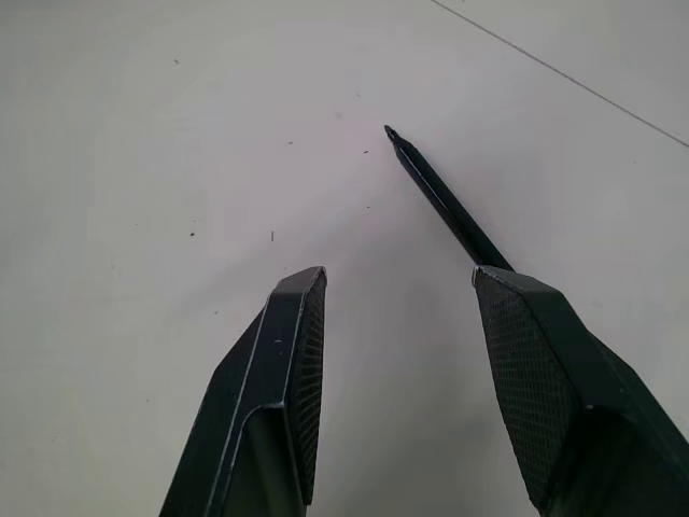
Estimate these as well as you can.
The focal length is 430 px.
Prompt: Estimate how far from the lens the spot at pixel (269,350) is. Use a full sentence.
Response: The camera depth at the spot at pixel (269,350) is 6.6 centimeters.

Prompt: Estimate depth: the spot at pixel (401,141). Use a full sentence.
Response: The distance between the camera and the spot at pixel (401,141) comes out to 19.3 centimeters.

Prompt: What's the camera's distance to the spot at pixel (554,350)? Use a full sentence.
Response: Along the camera's viewing axis, the spot at pixel (554,350) is 6.3 centimeters out.

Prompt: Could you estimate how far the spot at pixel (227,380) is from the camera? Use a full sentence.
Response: The distance between the lens and the spot at pixel (227,380) is 6.4 centimeters.

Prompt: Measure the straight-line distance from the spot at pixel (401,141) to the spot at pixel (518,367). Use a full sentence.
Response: A straight line from the spot at pixel (401,141) to the spot at pixel (518,367) would be 13.8 centimeters long.

